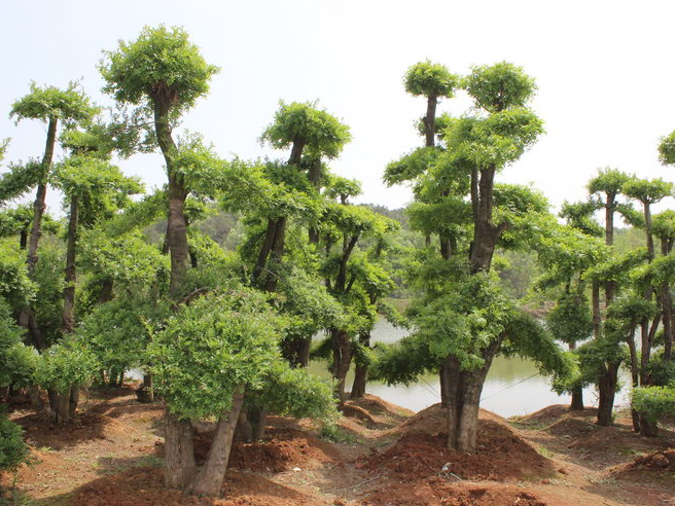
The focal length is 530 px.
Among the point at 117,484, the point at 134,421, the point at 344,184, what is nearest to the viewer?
the point at 117,484

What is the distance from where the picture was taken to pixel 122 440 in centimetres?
1275

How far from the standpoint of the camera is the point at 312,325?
11.7 meters

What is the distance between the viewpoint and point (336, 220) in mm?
14858

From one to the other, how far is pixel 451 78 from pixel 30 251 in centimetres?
1275

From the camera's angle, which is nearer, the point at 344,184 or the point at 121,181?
the point at 121,181

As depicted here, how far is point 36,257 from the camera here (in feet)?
40.5

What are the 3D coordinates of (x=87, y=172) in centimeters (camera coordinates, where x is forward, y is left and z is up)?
(1116, 516, 167)

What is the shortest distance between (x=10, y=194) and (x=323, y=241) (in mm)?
11695

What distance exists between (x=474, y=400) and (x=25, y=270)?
9598 mm

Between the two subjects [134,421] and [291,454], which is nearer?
[291,454]

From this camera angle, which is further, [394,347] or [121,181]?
[394,347]

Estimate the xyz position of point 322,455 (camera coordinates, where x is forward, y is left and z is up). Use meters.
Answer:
(12.32, 0.34, -4.67)

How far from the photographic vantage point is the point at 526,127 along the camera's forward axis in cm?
1096

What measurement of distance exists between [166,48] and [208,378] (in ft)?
19.4

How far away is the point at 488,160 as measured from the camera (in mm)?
10662

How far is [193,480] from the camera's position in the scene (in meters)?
8.65

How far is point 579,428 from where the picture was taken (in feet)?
57.7

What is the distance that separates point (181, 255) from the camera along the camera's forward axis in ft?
32.3

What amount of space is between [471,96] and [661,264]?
234 inches

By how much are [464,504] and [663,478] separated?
17.2 feet

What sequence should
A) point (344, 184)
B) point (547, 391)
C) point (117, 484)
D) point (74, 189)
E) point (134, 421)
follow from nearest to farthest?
point (117, 484), point (74, 189), point (134, 421), point (344, 184), point (547, 391)

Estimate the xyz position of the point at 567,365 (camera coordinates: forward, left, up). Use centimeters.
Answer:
(1246, -543, -266)
